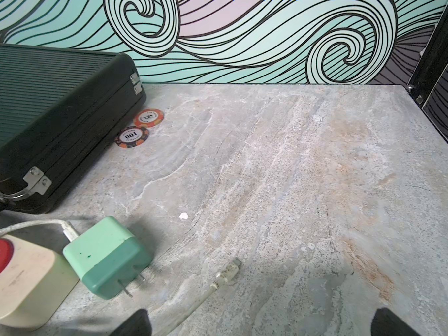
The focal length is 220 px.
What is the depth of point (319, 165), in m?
0.272
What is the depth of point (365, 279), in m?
0.188
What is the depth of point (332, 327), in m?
0.165
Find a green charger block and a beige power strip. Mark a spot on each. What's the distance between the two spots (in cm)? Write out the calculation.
Green charger block: pixel (107, 257), depth ≈ 16.5 cm
Beige power strip: pixel (21, 297), depth ≈ 14.8 cm
Difference in the image plane ≈ 5.1 cm
Depth difference = 16.5 - 14.8 = 1.7 cm
Total distance = sqrt(difference in the image plane^2 + depth difference^2) = sqrt(5.1^2 + 1.7^2) = 5.4 cm
